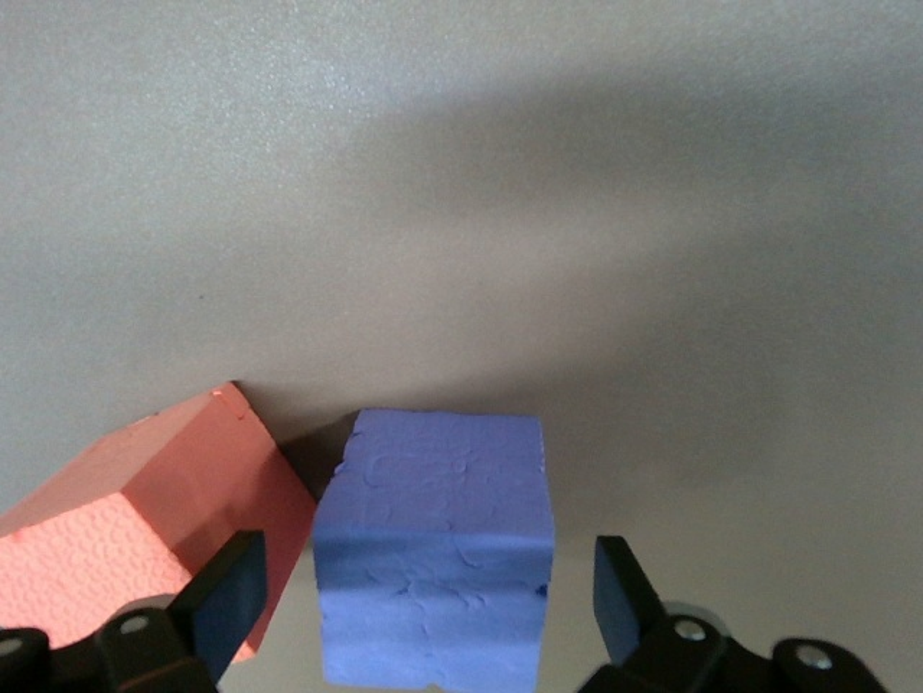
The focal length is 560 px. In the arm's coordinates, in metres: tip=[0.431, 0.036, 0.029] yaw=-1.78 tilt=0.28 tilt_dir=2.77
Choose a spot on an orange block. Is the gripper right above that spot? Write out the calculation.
Orange block: at (130, 520)
Spot straight below the gripper: (430, 564)
Error right in the picture ≈ -0.069 m
Error up in the picture ≈ 0.032 m
Picture right, in the arm's axes = (cos(yaw), sin(yaw)) = (cos(-1.78), sin(-1.78)) = (-0.208, -0.978)
Picture up, in the arm's axes = (-sin(yaw), cos(yaw)) = (0.978, -0.208)
Move = error right * picture right + error up * picture up = -0.069 * (-0.208, -0.978) + 0.032 * (0.978, -0.208) = (0.046, 0.061) m
New position = tip + move = (0.431, 0.036) + (0.046, 0.061) = (0.477, 0.097) m
Length of the move = sqrt(0.046^2 + 0.061^2) = 0.076 m
Lined up (within 0.02 m)? 0.076 >= 0.02, so no
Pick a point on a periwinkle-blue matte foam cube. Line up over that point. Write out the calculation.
Periwinkle-blue matte foam cube: at (434, 527)
Spot straight below the gripper: (430, 564)
Error right in the picture ≈ 0.003 m
Error up in the picture ≈ 0.027 m
Picture right, in the arm's axes = (cos(yaw), sin(yaw)) = (cos(-1.78), sin(-1.78)) = (-0.208, -0.978)
Picture up, in the arm's axes = (-sin(yaw), cos(yaw)) = (0.978, -0.208)
Move = error right * picture right + error up * picture up = 0.003 * (-0.208, -0.978) + 0.027 * (0.978, -0.208) = (0.026, -0.009) m
New position = tip + move = (0.431, 0.036) + (0.026, -0.009) = (0.457, 0.027) m
Length of the move = sqrt(0.026^2 + (-0.009)^2) = 0.028 m
Lined up before moving (within 0.02 m)? 0.028 >= 0.02, so no
